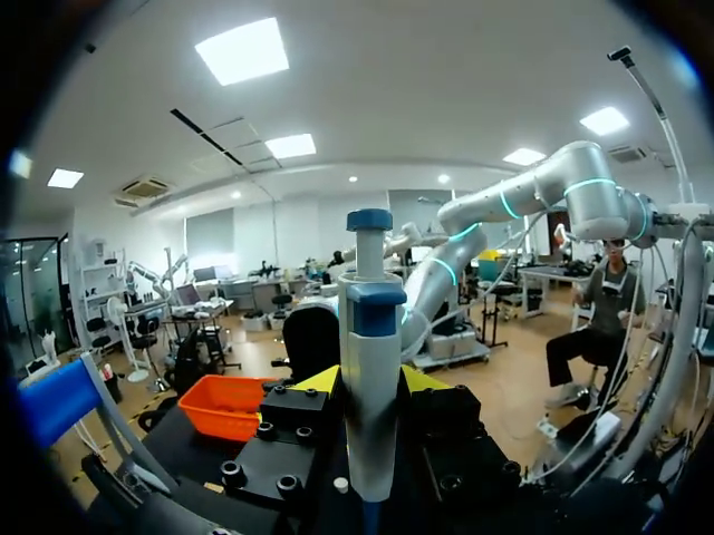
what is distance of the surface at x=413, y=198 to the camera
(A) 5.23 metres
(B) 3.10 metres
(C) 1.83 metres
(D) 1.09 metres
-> A
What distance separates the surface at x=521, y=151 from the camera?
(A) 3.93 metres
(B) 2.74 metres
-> B
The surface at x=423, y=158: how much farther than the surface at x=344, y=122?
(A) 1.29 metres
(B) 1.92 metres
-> A
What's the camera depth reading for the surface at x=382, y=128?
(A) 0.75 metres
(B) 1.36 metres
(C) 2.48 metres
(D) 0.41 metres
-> C
